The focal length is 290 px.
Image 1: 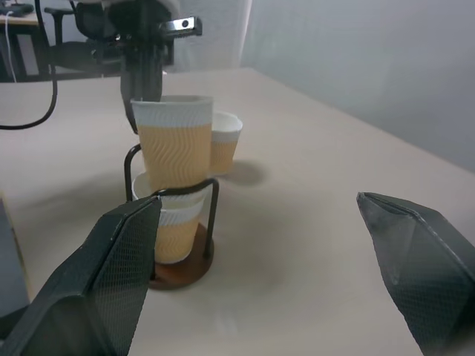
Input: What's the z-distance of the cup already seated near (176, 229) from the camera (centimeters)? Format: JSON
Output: {"result_cm": 27}
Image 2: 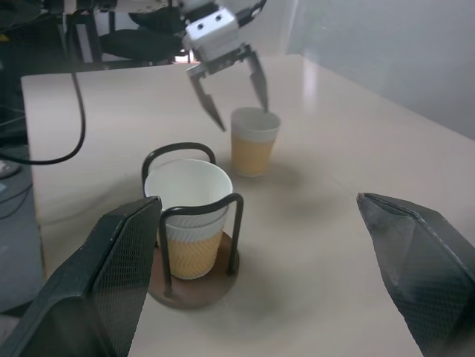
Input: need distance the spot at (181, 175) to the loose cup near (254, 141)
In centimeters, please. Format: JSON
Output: {"result_cm": 15}
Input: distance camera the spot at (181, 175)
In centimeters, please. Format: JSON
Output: {"result_cm": 27}
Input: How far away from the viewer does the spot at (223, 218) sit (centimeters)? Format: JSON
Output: {"result_cm": 24}
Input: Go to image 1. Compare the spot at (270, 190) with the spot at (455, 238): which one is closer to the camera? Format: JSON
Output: {"result": "spot at (455, 238)"}
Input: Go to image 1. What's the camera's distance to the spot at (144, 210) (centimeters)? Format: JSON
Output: {"result_cm": 9}
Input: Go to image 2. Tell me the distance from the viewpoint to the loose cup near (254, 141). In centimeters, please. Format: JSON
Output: {"result_cm": 39}
